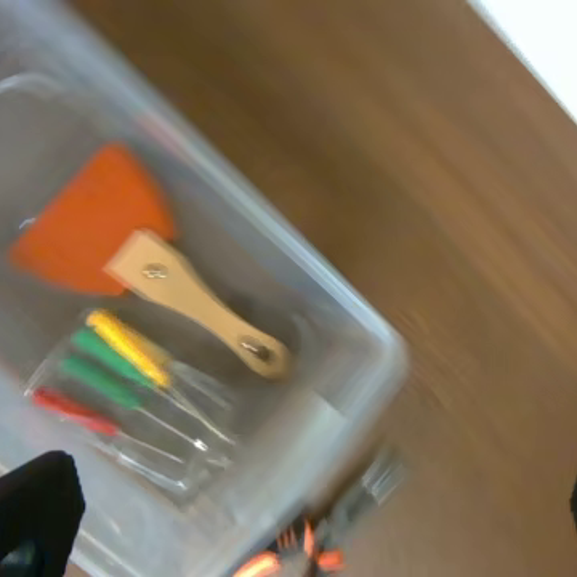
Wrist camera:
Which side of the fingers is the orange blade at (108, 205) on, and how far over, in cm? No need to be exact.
The left-right offset of the orange blade at (108, 205) with respect to the end effector is 14 centimeters left.

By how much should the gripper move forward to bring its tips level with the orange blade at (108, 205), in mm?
In the gripper's forward direction, the gap from the tips to the orange blade at (108, 205) measures 259 millimeters.

